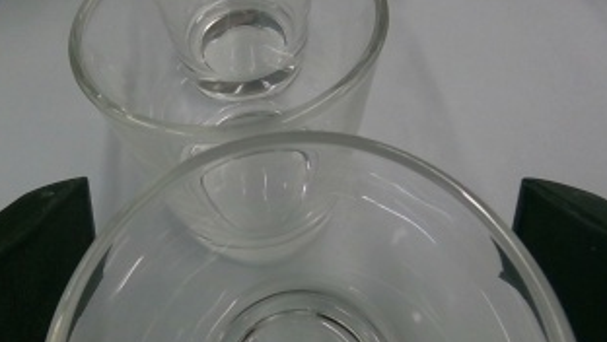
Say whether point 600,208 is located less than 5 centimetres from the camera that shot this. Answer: no
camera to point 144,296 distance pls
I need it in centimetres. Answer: 14.3
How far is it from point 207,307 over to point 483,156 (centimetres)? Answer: 12.4
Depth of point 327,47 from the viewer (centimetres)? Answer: 21.2
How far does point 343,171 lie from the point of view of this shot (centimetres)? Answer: 17.0
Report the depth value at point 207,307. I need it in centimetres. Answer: 14.6
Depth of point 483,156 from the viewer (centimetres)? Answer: 17.8
